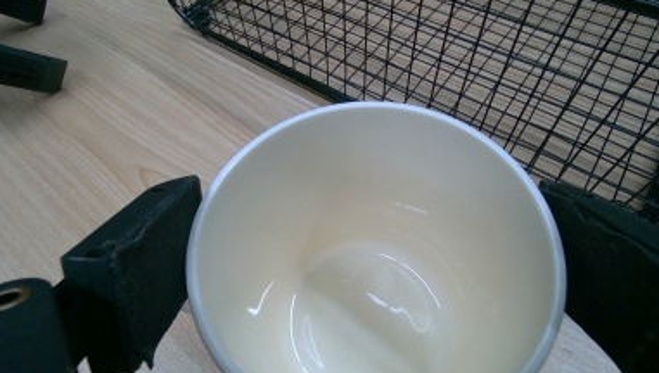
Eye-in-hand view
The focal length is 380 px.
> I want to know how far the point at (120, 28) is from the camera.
Approximately 29.2 cm.
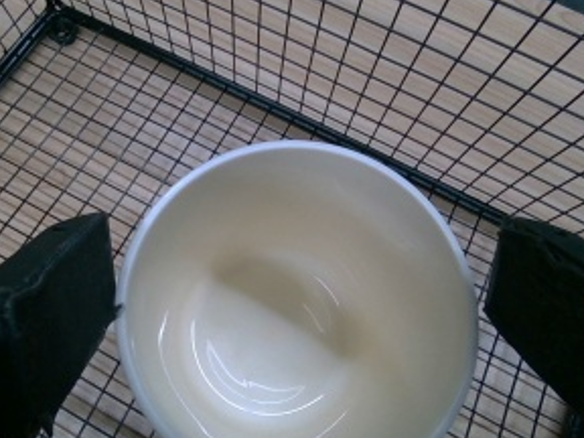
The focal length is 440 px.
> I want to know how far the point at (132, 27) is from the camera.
Approximately 23.5 cm.
